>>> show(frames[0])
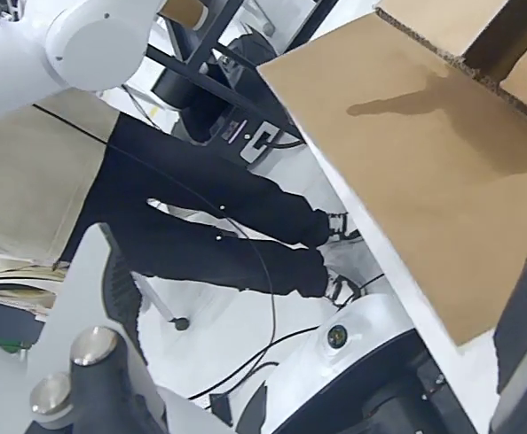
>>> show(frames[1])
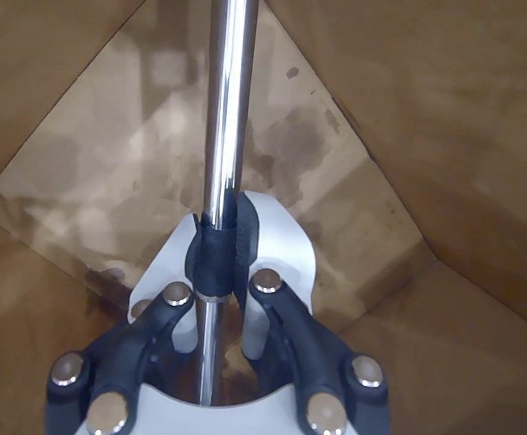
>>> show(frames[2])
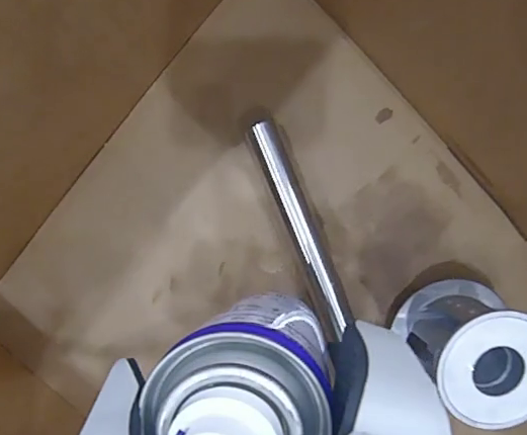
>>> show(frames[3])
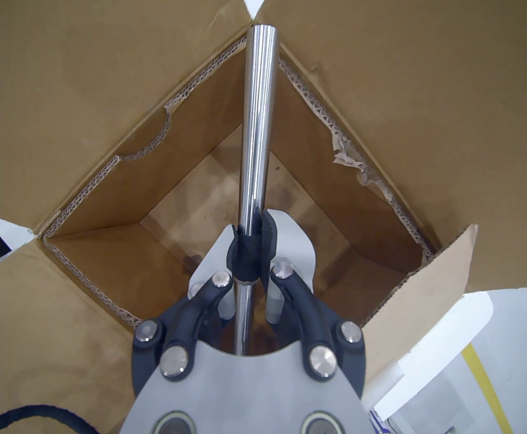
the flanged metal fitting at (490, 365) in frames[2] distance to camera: 0.18 metres
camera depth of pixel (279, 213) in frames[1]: 0.11 metres
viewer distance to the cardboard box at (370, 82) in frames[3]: 0.13 metres
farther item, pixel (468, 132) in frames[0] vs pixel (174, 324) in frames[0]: Pixel (174, 324) in frames[0]
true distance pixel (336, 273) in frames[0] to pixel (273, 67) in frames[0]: 1.11 metres
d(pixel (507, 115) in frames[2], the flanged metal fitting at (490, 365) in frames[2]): 0.09 metres
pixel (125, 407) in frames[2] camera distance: 0.10 metres
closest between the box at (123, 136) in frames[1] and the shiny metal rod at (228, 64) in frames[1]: The shiny metal rod
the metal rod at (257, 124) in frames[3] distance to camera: 0.10 metres
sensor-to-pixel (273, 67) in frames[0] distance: 0.37 metres
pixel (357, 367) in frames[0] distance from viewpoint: 0.87 metres
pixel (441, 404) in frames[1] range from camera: 0.18 metres
